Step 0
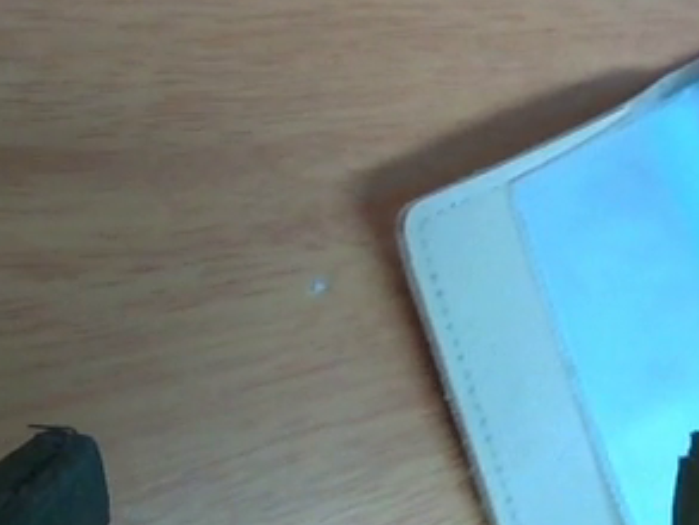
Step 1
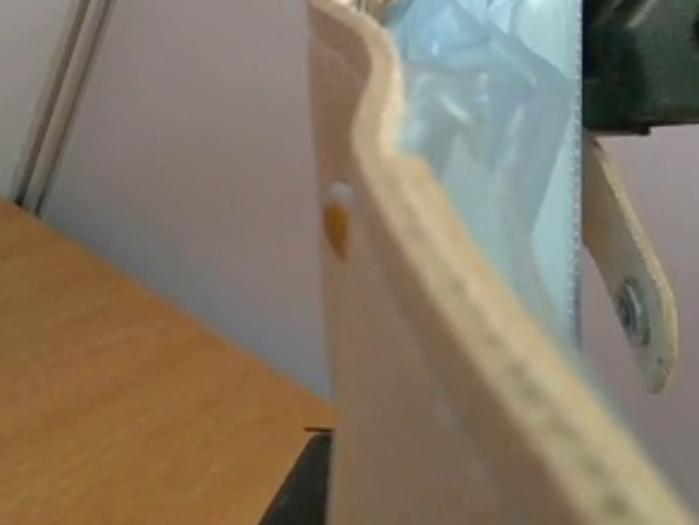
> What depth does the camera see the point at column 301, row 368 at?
approximately 0.894 m
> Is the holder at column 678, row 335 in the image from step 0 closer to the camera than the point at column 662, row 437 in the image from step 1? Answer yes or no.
yes
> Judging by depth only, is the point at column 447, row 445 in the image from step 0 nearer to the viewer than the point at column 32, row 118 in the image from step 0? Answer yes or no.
no
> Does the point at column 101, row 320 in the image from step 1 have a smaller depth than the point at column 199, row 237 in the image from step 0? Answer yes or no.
no
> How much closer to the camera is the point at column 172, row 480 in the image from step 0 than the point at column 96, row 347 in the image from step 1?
0.639 m
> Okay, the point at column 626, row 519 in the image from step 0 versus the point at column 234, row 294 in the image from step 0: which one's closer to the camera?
the point at column 234, row 294 in the image from step 0
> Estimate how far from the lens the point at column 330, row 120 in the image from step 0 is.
approximately 0.157 m
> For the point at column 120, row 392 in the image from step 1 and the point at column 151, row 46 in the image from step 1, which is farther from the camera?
the point at column 151, row 46 in the image from step 1
